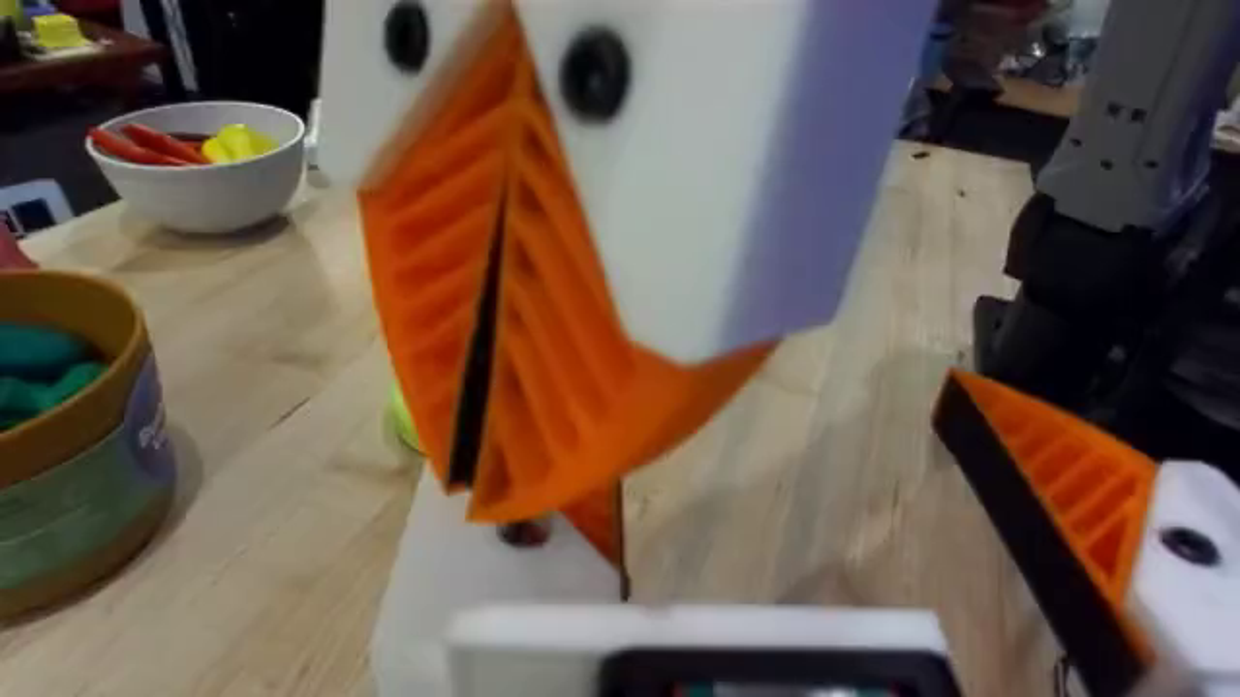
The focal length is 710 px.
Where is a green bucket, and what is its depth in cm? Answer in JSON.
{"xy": [70, 465], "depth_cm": 27.0}
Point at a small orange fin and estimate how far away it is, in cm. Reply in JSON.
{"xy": [667, 395], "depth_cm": 10.1}
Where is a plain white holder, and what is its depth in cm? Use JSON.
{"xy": [456, 562], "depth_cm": 12.2}
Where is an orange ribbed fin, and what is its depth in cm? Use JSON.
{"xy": [1049, 506], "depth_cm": 16.1}
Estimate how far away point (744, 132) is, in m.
0.079
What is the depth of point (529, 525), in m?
0.142
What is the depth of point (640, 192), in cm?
8.9
